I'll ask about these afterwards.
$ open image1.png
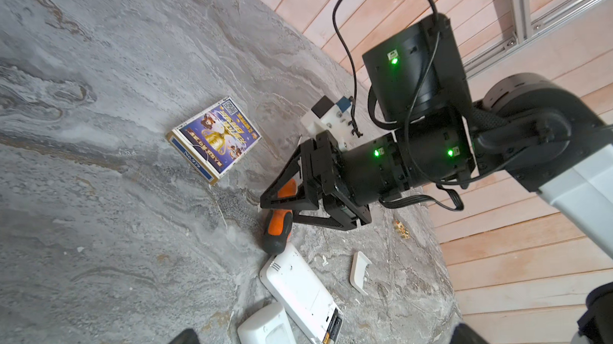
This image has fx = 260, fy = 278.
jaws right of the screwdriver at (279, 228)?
yes
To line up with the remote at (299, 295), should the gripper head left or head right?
left
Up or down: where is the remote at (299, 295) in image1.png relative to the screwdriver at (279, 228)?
down
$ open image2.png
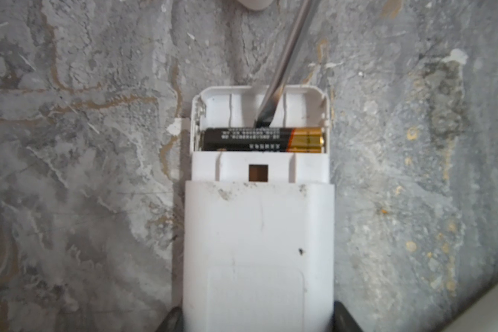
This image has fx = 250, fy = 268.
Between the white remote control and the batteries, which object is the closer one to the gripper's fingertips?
white remote control
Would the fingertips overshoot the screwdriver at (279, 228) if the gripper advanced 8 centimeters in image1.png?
no
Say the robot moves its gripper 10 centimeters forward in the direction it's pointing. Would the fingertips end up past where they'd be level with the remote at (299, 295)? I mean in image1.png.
no
